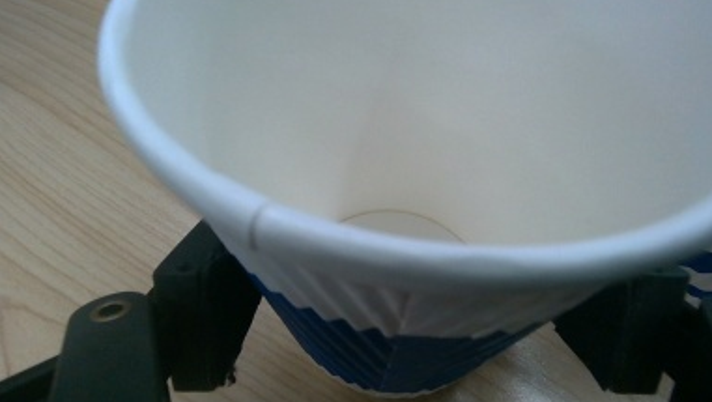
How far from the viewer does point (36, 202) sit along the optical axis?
0.480 ft

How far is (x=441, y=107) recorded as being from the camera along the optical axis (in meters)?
0.083

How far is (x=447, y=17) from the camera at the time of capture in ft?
0.239

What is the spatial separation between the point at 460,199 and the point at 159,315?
0.066 meters

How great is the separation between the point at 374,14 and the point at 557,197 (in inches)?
1.83

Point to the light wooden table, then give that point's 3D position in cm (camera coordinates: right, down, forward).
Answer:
(23,161), at (-13.0, -1.5, 15.8)

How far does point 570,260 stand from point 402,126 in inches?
2.39

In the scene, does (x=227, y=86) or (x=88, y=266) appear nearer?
(x=227, y=86)

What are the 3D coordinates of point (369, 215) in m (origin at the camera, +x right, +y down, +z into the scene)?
(0.004, 0.004, 0.108)

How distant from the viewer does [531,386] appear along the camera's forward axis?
10.8 cm

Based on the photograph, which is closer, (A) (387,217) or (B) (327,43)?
(B) (327,43)

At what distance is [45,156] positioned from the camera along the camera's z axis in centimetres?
16.0

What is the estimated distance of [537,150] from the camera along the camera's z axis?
0.074 meters

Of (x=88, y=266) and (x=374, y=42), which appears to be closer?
(x=374, y=42)

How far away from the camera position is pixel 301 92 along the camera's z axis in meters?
0.075

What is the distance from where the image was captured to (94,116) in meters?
0.174

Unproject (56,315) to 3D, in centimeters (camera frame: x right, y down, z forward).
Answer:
(-8.9, 3.4, 12.1)

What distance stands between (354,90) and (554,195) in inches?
1.67
